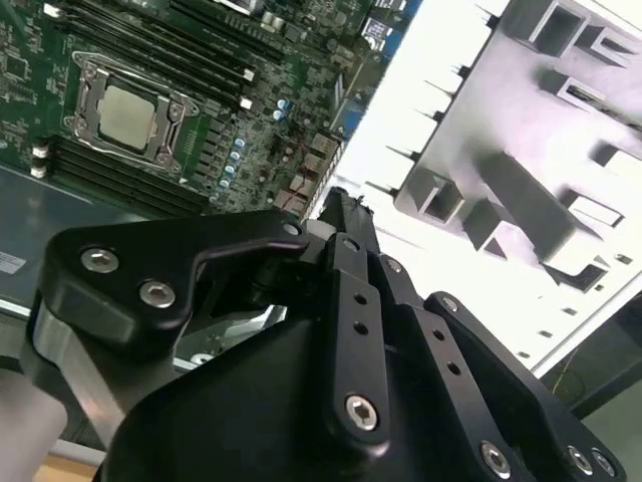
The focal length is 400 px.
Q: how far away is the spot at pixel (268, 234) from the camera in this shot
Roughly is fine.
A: 11 centimetres
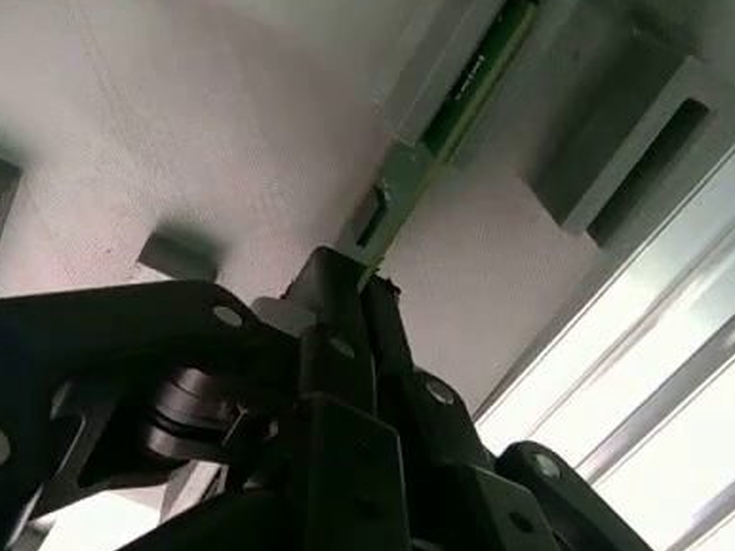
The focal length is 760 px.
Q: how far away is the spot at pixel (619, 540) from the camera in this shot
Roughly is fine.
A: 11 centimetres
